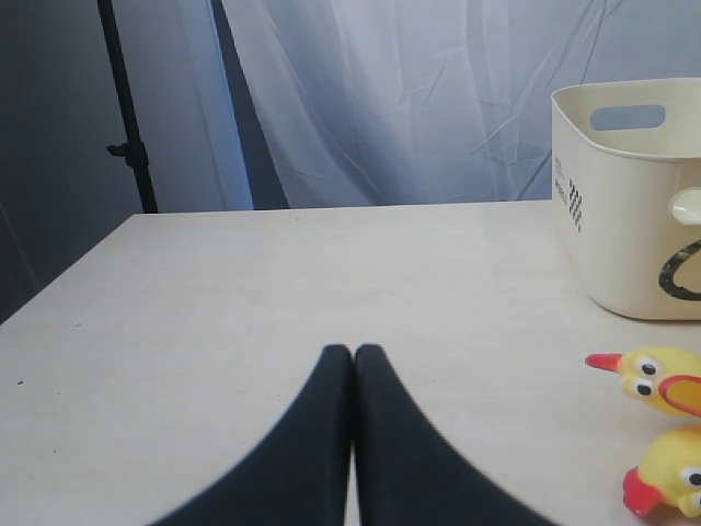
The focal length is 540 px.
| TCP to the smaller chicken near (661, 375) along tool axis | 0.141 m |
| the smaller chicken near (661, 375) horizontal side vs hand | right |
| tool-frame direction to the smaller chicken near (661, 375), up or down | down |
